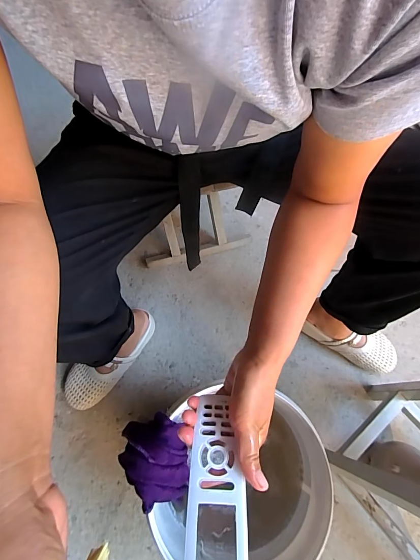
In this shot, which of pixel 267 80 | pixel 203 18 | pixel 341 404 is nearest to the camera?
pixel 203 18

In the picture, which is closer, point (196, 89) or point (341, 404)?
point (196, 89)

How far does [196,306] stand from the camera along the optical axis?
30.74 inches

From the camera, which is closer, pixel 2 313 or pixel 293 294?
pixel 2 313

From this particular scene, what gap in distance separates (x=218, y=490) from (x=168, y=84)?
0.341m

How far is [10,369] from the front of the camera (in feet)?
0.610

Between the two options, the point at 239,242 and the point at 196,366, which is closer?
the point at 196,366

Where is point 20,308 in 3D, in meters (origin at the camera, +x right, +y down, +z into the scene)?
(-0.129, 0.019, 0.209)

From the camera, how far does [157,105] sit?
0.230 meters

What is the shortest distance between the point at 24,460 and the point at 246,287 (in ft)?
2.212

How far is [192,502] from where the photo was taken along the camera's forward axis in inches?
10.87

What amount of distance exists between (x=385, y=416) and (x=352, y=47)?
2.028ft

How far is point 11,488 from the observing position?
150 millimetres

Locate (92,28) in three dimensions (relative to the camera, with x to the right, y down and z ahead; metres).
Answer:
(-0.068, -0.146, 0.178)

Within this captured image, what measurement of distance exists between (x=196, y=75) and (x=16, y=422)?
245 millimetres

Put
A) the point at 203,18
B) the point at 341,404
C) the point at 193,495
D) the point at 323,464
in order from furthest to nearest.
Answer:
1. the point at 341,404
2. the point at 323,464
3. the point at 193,495
4. the point at 203,18

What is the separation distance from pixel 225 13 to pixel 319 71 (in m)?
0.062

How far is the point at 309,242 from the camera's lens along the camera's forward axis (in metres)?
0.331

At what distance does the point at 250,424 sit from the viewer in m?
0.298

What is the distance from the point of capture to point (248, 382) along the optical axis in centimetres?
30.8

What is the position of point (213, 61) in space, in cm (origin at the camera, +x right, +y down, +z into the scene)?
(0.2, -12.2, 17.2)

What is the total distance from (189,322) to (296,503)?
41.9 centimetres

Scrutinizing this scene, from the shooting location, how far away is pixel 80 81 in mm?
206
